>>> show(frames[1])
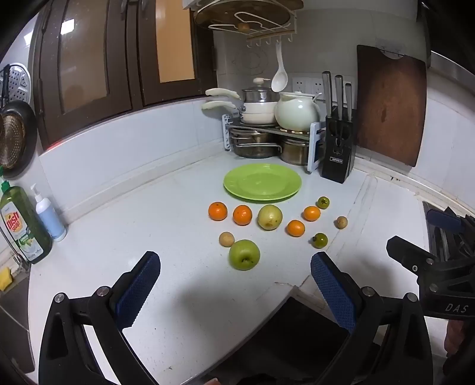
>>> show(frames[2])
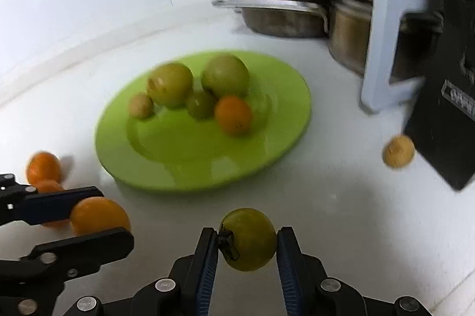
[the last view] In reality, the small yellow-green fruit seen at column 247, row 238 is 0.026m wide.
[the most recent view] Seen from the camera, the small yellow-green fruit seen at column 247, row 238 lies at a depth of 0.110m.
